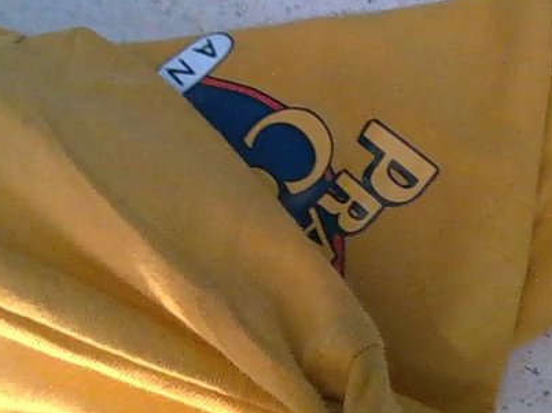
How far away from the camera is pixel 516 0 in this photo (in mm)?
183

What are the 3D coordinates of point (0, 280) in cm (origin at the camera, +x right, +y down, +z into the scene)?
(-6.0, 1.7, 12.5)

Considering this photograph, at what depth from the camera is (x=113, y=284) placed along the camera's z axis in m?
0.13

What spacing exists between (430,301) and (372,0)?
136 mm

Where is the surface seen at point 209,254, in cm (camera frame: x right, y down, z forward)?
(-1.6, 1.2, 13.1)

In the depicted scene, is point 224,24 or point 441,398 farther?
point 224,24

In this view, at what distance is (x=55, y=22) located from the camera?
1.036 ft

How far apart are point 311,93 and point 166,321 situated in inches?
4.76

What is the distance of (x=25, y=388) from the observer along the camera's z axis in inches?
5.90

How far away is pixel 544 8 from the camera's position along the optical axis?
0.565ft

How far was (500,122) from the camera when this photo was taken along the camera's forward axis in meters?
0.18

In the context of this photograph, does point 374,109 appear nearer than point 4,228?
No

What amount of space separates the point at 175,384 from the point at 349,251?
0.09m

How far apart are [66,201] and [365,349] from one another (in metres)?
0.08

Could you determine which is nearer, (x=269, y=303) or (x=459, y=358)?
(x=269, y=303)

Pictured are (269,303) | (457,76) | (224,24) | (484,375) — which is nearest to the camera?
(269,303)

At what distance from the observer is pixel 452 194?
17.9 centimetres

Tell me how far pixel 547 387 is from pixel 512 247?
55mm

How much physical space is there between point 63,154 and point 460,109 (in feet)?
0.42

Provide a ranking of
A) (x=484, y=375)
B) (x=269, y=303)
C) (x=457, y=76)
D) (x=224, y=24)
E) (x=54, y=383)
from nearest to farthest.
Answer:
1. (x=269, y=303)
2. (x=54, y=383)
3. (x=484, y=375)
4. (x=457, y=76)
5. (x=224, y=24)

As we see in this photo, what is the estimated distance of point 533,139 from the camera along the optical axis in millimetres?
170

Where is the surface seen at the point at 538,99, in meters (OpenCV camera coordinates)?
(0.086, -0.035, 0.170)

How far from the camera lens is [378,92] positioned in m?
0.20
